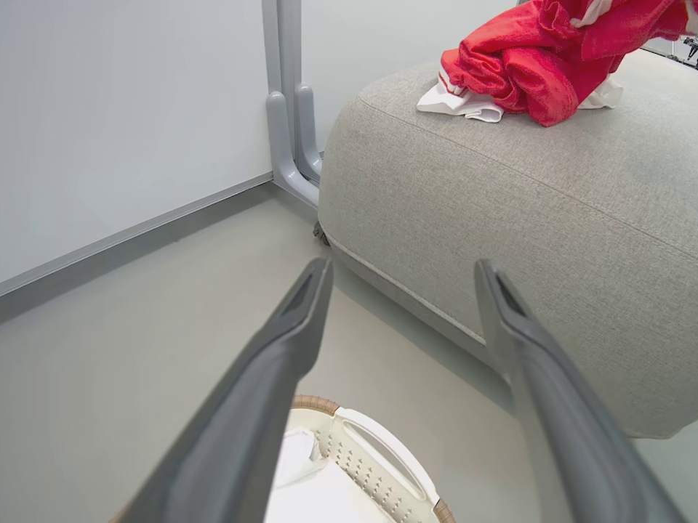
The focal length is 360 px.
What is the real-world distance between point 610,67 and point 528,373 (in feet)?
1.485

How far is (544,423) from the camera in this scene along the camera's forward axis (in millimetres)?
65

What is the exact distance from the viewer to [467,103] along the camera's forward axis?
1.342ft

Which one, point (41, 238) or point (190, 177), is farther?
point (190, 177)

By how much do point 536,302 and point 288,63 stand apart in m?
0.626

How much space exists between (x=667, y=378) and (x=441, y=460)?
29.5cm

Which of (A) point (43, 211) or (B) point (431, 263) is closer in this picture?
(B) point (431, 263)

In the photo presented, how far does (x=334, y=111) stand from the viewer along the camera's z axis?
841 millimetres

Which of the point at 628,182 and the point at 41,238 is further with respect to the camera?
the point at 41,238

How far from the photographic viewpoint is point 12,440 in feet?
1.520

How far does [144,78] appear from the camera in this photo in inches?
21.76

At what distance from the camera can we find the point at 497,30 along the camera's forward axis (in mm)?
374

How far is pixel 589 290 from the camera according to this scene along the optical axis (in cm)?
32.9

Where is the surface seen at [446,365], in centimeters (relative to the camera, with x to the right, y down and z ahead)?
(16.5, 17.4, 57.0)

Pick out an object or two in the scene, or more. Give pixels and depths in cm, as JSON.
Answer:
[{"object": "clothing", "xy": [546, 66], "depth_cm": 36.2}, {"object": "seat", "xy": [582, 219], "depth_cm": 32.7}, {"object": "basket", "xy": [365, 464], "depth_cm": 35.9}]

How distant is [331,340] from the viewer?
598 millimetres

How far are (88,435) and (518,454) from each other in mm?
585

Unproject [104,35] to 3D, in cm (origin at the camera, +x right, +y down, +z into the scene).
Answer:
(-32.0, -29.7, 49.3)
